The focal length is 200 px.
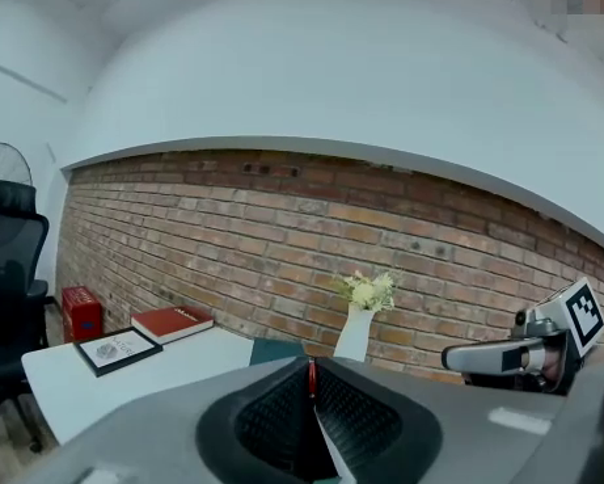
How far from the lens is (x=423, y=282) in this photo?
0.56 m

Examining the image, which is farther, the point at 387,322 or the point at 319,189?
the point at 319,189

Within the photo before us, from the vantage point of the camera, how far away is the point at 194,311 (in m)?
0.70

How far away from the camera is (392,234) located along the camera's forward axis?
603mm

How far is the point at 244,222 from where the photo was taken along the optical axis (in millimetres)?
730

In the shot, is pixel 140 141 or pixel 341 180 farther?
pixel 140 141

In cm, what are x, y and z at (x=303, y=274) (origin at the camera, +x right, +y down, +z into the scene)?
(0.4, 10.9, 65.2)

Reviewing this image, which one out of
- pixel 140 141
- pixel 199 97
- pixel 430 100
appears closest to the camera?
pixel 430 100

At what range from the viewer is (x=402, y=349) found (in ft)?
1.78

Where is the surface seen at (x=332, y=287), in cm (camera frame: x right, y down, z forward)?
(9.8, 14.9, 62.5)

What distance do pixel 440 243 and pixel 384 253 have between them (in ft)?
0.63

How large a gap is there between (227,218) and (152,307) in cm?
59.6

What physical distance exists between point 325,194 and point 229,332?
24.17 inches

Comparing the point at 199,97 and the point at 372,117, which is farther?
the point at 199,97

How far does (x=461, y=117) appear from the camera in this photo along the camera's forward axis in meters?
0.45

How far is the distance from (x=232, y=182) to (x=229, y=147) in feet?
0.46

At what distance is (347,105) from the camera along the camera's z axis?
53.9 centimetres

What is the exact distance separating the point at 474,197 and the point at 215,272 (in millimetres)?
987

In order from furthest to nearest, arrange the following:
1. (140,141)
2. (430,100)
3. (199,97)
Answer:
(140,141) → (199,97) → (430,100)

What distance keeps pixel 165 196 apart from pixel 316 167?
73.2 cm

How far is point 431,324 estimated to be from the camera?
0.53 metres

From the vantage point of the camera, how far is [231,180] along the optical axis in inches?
30.27

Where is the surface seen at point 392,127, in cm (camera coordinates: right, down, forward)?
(25.3, -33.0, 50.0)
